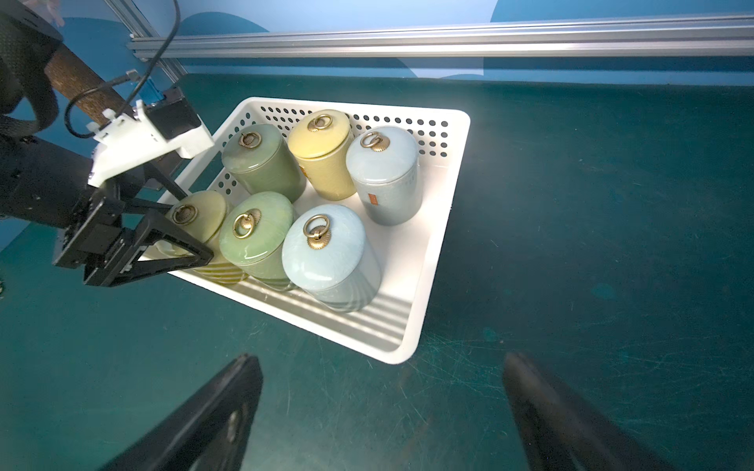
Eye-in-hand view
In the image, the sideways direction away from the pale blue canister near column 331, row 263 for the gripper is right.
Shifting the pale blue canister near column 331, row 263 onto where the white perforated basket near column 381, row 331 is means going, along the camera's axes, 0.044 metres right, 0.074 metres down and 0.053 metres forward.
